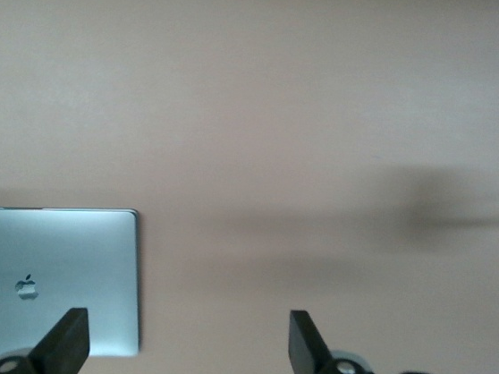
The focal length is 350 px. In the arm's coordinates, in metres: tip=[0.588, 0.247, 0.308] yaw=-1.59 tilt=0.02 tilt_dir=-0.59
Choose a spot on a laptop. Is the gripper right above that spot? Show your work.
Laptop: pixel (25, 280)
Going straight down, the gripper lands at: (202, 213)
Offset right in the image ≈ -0.246 m
Offset up in the image ≈ -0.089 m
Image right, in the arm's axes = (cos(yaw), sin(yaw)) = (cos(-1.59), sin(-1.59)) = (-0.019, -1.000)
Image up, in the arm's axes = (-sin(yaw), cos(yaw)) = (1.000, -0.019)
Move = offset right × image right + offset up × image up = -0.246 × (-0.019, -1.000) + (-0.089) × (1.000, -0.019) = (-0.084, 0.248) m
Target = tip + move = (0.588, 0.247) + (-0.084, 0.248) = (0.504, 0.495) m
Length of the move = √((-0.084)² + 0.248²) = 0.262 m
Lined up (within 0.02 m)? 0.262 ≥ 0.02, so no
